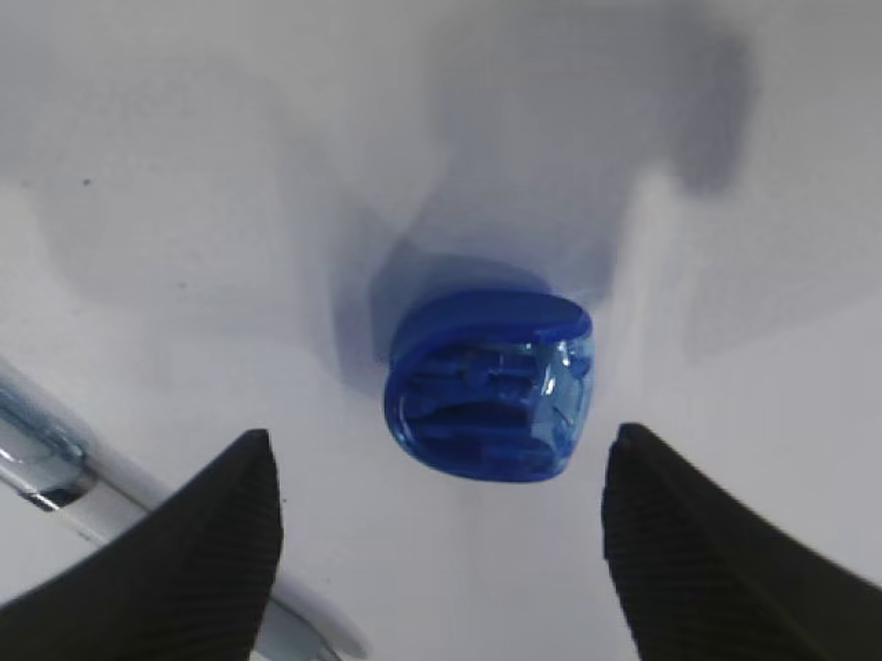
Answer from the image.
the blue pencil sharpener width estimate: 40 millimeters
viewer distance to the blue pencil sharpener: 126 millimeters
